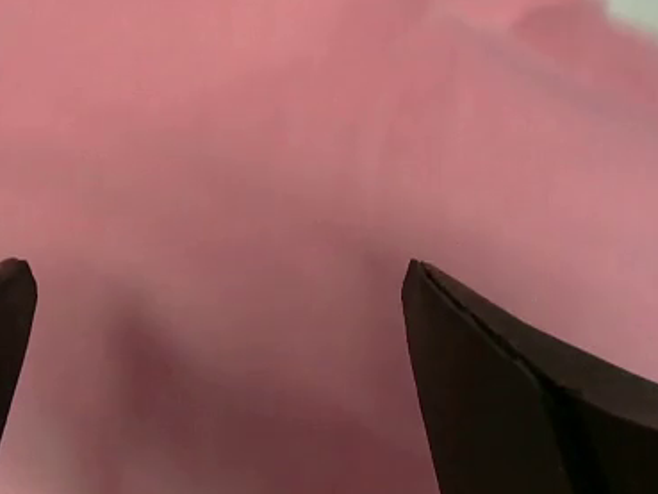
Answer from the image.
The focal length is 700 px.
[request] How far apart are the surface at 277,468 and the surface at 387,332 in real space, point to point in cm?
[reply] 6.3 centimetres
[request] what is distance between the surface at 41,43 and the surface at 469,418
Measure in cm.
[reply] 20.2 centimetres
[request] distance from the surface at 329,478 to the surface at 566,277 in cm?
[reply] 10.8 centimetres
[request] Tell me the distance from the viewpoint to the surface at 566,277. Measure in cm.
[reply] 25.1 centimetres
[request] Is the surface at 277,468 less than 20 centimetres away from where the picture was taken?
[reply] no
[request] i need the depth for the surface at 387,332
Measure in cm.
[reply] 25.1 centimetres
